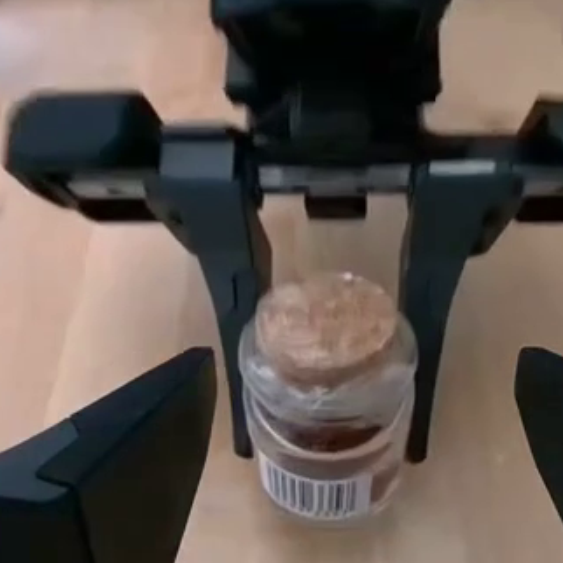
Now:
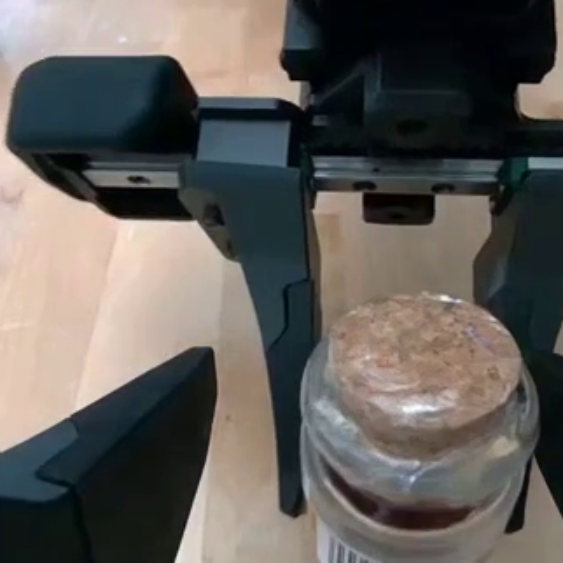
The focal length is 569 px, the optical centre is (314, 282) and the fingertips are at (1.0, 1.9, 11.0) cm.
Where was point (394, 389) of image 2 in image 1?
[301, 343]
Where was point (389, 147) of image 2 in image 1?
[314, 159]
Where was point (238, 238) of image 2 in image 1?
[195, 237]
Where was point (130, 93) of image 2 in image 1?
[105, 122]
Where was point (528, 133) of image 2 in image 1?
[423, 146]
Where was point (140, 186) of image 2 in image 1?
[114, 196]
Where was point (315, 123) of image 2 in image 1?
[255, 141]
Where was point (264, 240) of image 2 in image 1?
[215, 237]
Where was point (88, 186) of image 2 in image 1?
[70, 196]
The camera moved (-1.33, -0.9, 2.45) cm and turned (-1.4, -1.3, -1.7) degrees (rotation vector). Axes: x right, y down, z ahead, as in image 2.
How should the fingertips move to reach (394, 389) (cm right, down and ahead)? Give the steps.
Same point in image 1: (301, 343)
Lens distortion: small
Corrected for the turn = (301, 343) rotated by (1.4, 1.3, 1.7) degrees = (312, 329)
Disparity in x = 312 − 394 = -82 px
Pixels from centre = 312 − 314 = -2 px
Depth = (focal length × move right − pixels from centre × move ahead) ÷ disparity = (569 × (-1.33) − (-2) × 2.45) ÷ (-82) = (-756.77 − (-4.9)) ÷ (-82) = -751.87 ÷ (-82) = 9.2 cm
Right of the camera = (x − centre x) × depth ÷ focal length = (394 − 314) × 9.2 ÷ 569 = 1.3 cm
Down from the camera = (y − centre y) × depth ÷ focal length = (389 − 282) × 9.2 ÷ 569 = 1.7 cm
Offset = (right, down, depth) − fingertips = (1.3, 1.7, 9.2) − (1.0, 1.9, 11.0) = (0.3, -0.2, -1.8) cm
If I closed now, would that point be between the fingertips? yes
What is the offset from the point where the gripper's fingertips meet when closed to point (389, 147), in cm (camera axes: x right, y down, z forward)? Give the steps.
Same point in image 1: (314, 159)
Lens distortion: small
Corrected for the turn = (314, 159) rotated by (1.4, 1.3, 1.7) degrees = (331, 145)
Disparity in x = 331 − 389 = -58 px
Pixels from centre = 331 − 314 = 17 px
Depth = (focal length × move right − pixels from centre × move ahead) ÷ disparity = (569 × (-1.33) − 17 × 2.45) ÷ (-58) = (-756.77 − 41.65) ÷ (-58) = -798.42 ÷ (-58) = 13.8 cm
Right of the camera = (x − centre x) × depth ÷ focal length = (389 − 314) × 13.8 ÷ 569 = 1.8 cm
Down from the camera = (y − centre y) × depth ÷ focal length = (147 − 282) × 13.8 ÷ 569 = -3.3 cm
Offset = (right, down, depth) − fingertips = (1.8, -3.3, 13.8) − (1.0, 1.9, 11.0) = (0.8, -5.2, 2.8) cm
If I closed now, would that point be between the fingertips? no
